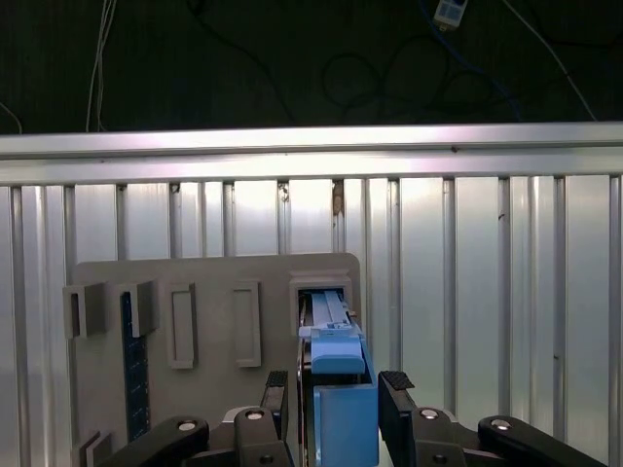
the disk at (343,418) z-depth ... 124 millimeters
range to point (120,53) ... 1125 millimeters
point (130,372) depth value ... 257 millimeters
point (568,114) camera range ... 1093 millimeters
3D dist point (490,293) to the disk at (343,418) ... 199 millimeters
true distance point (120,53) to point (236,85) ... 361 millimeters
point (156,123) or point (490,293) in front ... point (490,293)
